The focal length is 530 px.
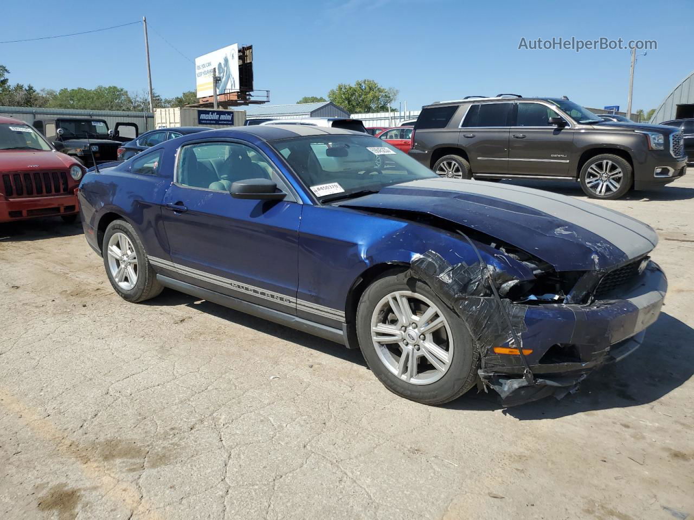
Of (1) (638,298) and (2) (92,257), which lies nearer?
(1) (638,298)

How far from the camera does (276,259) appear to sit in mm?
3584

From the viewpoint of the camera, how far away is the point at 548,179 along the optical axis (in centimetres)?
1063

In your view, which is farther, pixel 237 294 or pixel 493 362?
pixel 237 294

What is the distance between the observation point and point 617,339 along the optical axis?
2.77m

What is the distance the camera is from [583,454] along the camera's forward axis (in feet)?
8.57

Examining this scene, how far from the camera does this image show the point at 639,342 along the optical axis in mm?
3068

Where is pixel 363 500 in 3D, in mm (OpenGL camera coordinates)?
(72, -1044, -2307)

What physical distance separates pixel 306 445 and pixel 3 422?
1.72m

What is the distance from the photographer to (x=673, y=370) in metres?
3.46

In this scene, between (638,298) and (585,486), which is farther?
(638,298)

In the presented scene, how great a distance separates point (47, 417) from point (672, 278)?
5493 mm

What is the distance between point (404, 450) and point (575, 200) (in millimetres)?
2305

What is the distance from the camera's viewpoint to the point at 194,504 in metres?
2.30

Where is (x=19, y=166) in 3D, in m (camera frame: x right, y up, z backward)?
(-4.68, 1.34, -7.61)

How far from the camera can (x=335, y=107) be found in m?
58.0

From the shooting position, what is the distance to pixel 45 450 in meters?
2.70

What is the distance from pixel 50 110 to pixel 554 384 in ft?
126

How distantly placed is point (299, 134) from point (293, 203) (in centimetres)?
86

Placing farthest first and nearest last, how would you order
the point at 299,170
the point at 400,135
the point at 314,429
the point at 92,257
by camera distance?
the point at 400,135
the point at 92,257
the point at 299,170
the point at 314,429

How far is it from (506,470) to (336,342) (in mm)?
1520

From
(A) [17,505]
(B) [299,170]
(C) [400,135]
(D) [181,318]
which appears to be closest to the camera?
(A) [17,505]

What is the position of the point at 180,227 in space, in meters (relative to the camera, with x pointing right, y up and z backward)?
(-1.32, 0.26, -4.23)
